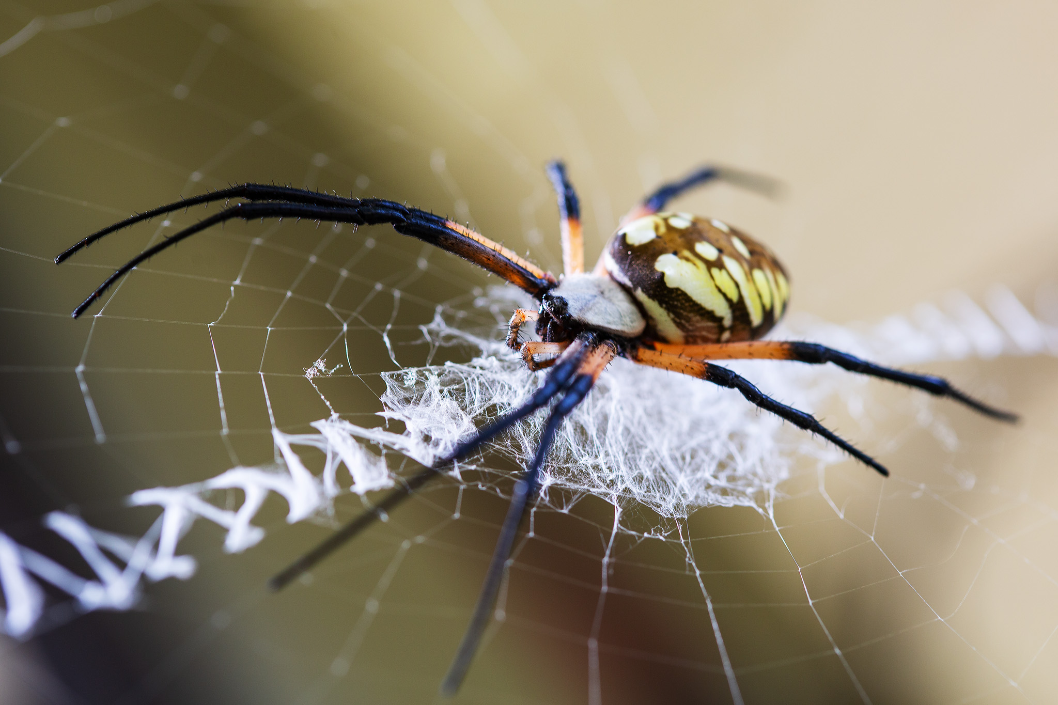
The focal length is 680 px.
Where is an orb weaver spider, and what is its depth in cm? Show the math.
Pixel: (581, 325)
Opposite edges: (84, 302), (1010, 413)
Size in pixels = √((1010 − 84)² + (413 − 302)²) = 933 px
True size ≈ 7.0 cm
Distance from the camera = focal length × true size ÷ size in pixels = 680 × 7.0 ÷ 933 = 5.1 cm
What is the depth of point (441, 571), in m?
0.064
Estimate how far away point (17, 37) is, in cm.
6.0
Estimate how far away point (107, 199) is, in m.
0.062
